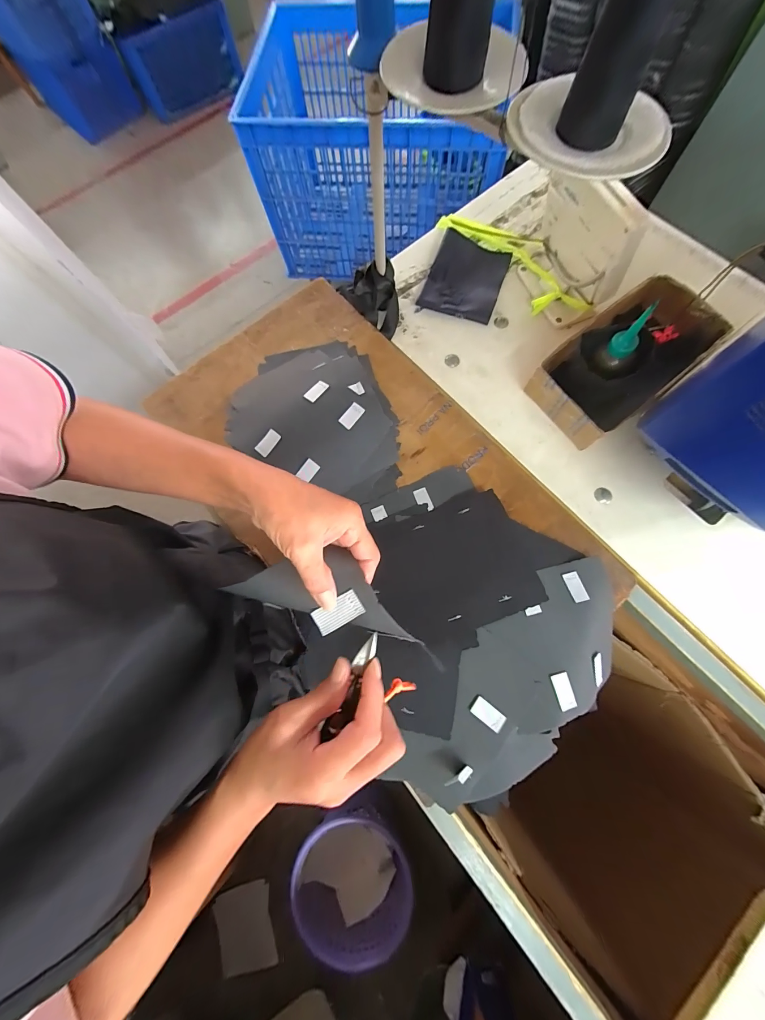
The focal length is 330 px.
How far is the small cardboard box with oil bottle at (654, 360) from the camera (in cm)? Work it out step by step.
Edge pixels: (552, 421), (698, 297)
True size ~ 27.4 cm
Size in the image = sqrt((698 - 552)**2 + (421 - 297)**2) = 192 px
Distance = focal length * true size / size in the image = 330 * 27.4 / 192 = 47.1 cm
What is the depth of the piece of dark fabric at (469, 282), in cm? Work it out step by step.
Edge pixels: (477, 243), (447, 315)
True size ~ 13.8 cm
Size in the image = sqrt((477 - 447)**2 + (315 - 243)**2) = 78 px
Distance = focal length * true size / size in the image = 330 * 13.8 / 78 = 58.4 cm
